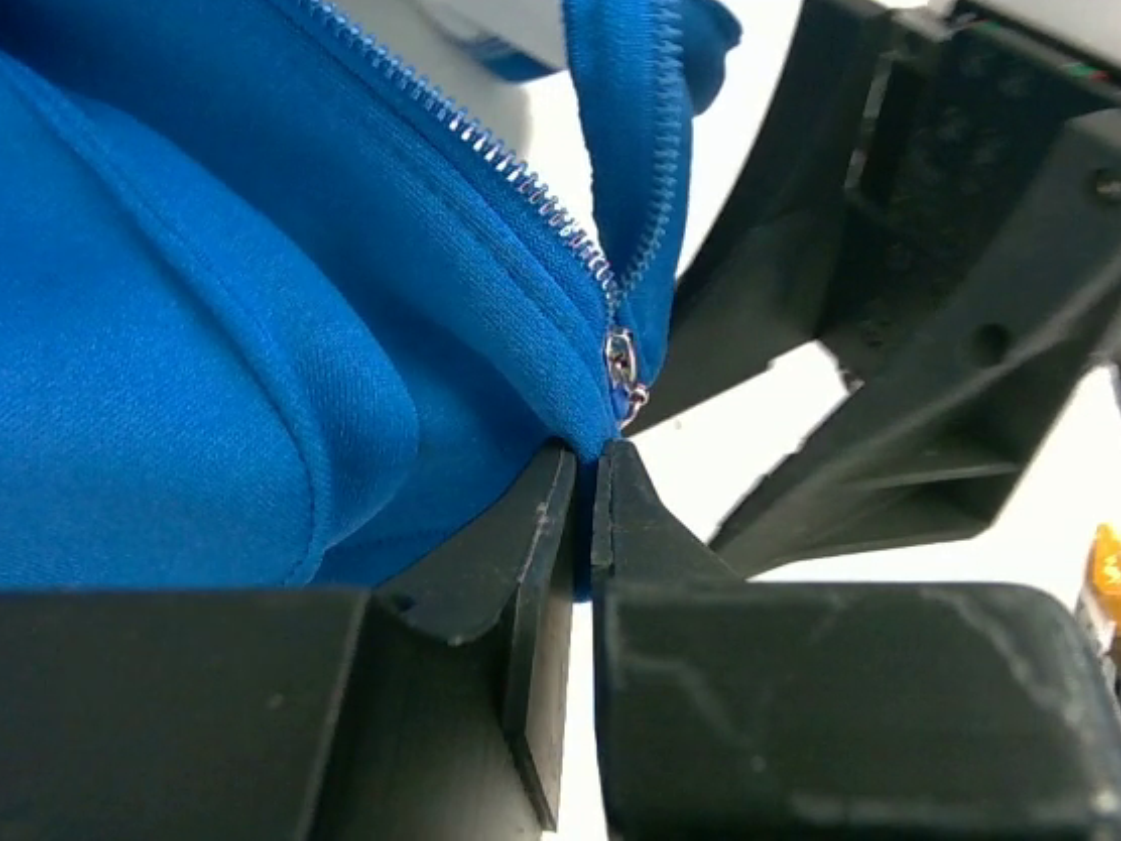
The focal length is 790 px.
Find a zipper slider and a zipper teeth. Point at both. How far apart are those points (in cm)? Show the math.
Zipper slider: pixel (619, 345), depth ≈ 14.4 cm
Zipper teeth: pixel (668, 65), depth ≈ 12.6 cm
Offset across the image ≈ 4.5 cm
Depth offset = 14.4 − 12.6 = 1.8 cm
Straight-line distance = √(offset across the image² + depth offset²) = √(4.5² + 1.8²) = 4.8 cm
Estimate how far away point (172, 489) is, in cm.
11.4
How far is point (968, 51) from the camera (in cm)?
16.6
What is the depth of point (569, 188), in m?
0.321
